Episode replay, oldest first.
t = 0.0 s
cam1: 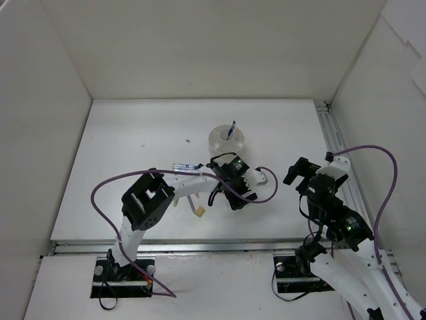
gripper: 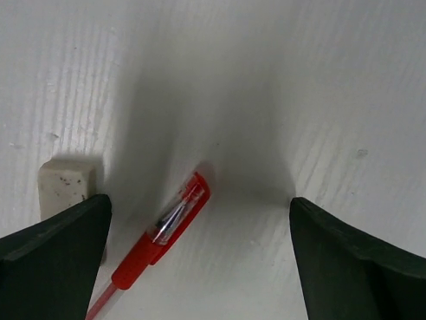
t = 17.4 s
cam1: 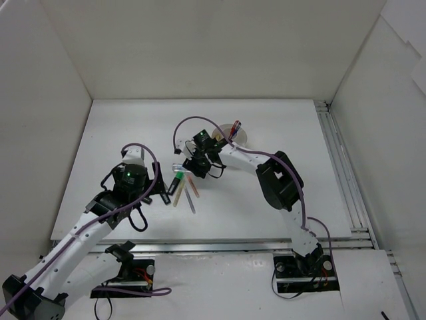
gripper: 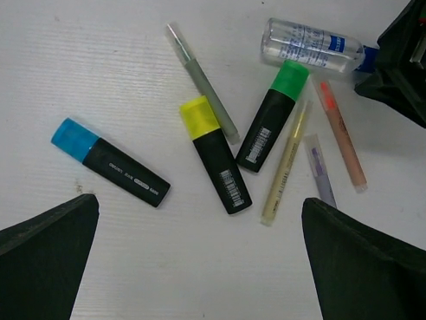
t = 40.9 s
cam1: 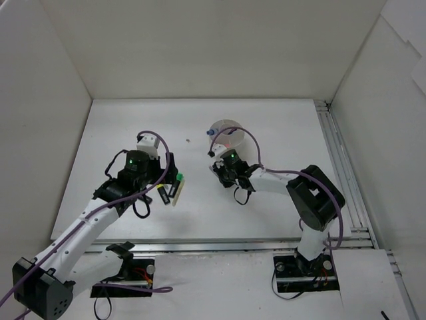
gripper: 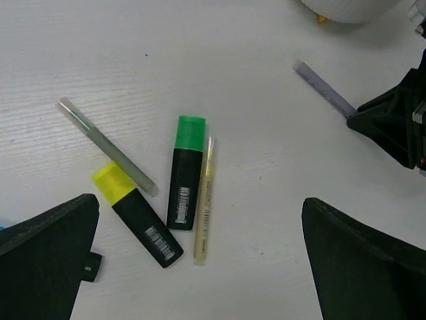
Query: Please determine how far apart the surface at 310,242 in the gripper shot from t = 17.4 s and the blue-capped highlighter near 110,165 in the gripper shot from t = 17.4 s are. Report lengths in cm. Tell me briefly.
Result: roughly 19.3 centimetres
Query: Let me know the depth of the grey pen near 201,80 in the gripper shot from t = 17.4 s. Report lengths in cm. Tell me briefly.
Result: Close to 30.3 centimetres.
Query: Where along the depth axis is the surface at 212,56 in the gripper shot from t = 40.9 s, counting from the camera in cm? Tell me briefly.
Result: 34.3 centimetres, roughly.
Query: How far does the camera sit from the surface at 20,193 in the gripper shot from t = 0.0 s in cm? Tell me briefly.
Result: 14.4 centimetres, roughly.
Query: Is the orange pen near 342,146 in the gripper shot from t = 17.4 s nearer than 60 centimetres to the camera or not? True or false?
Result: true
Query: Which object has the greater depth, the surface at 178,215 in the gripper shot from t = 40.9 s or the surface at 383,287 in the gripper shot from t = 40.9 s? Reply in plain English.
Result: The surface at 178,215 in the gripper shot from t = 40.9 s.
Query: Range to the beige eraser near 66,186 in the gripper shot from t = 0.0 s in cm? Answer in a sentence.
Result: The beige eraser near 66,186 in the gripper shot from t = 0.0 s sits about 13.5 centimetres away.
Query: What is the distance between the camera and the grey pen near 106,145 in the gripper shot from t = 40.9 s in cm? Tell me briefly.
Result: 30.5 centimetres.
